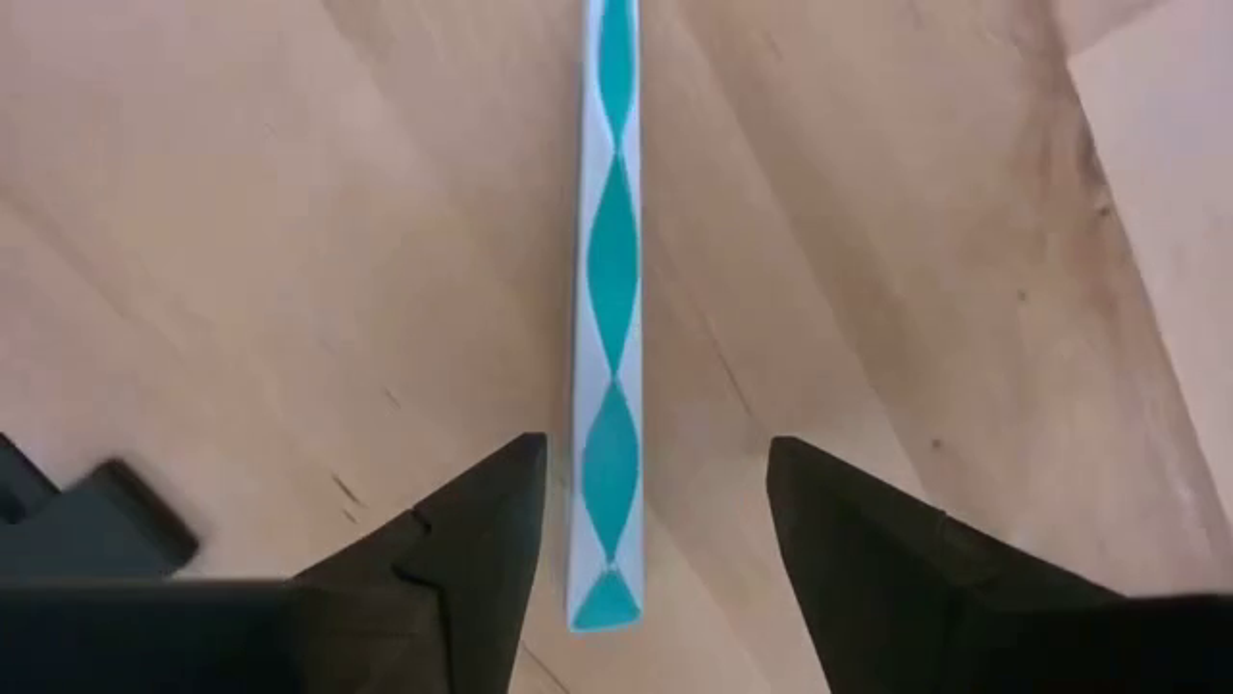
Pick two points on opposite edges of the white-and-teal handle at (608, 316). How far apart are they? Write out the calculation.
True size ≈ 1.0 cm
Opposite edges: (575, 316), (640, 316)
Size in pixels = 640 − 575 = 65 px
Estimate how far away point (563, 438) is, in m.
0.11
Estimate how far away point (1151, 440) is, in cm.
10.8
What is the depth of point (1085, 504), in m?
0.11
